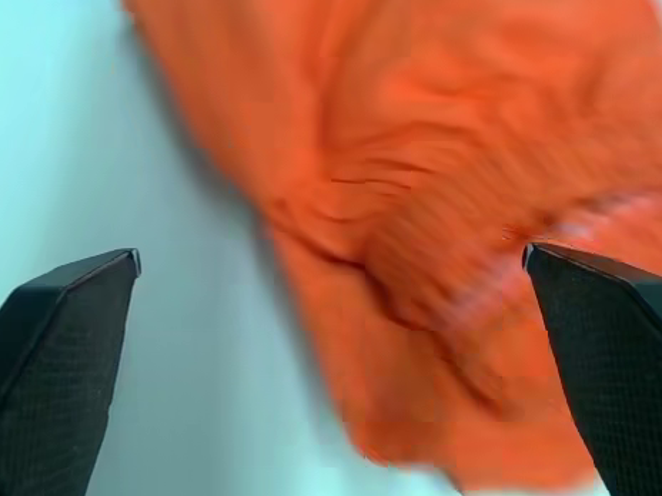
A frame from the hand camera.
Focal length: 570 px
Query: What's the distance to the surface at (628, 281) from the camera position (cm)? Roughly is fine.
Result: 8 cm
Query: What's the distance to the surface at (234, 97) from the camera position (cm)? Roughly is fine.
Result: 16 cm
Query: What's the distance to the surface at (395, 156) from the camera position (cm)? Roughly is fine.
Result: 15 cm
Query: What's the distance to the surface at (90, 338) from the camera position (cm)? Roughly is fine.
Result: 8 cm
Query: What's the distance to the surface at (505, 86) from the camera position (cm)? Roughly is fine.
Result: 16 cm
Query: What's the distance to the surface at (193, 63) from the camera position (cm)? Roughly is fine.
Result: 16 cm
